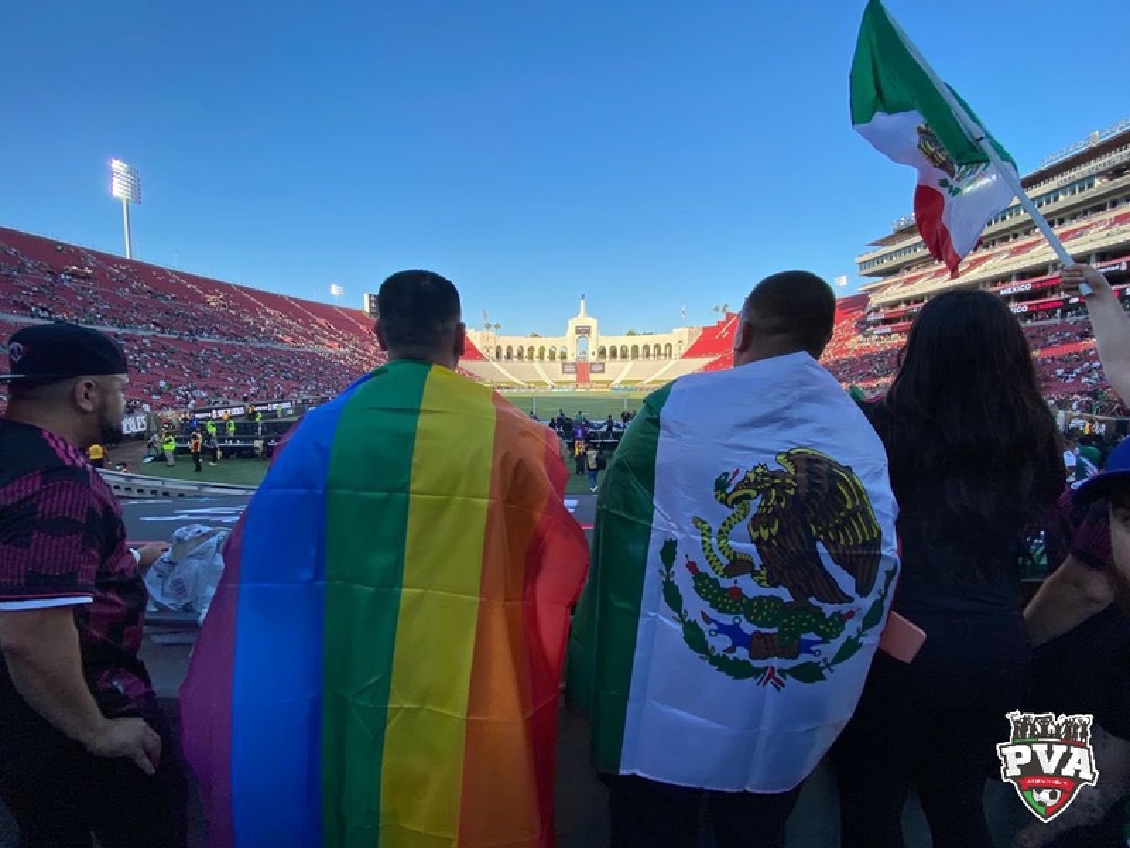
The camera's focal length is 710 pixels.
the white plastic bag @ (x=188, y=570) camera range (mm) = 1646
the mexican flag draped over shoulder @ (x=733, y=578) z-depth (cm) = 134
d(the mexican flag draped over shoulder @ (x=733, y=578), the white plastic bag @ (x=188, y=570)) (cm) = 123
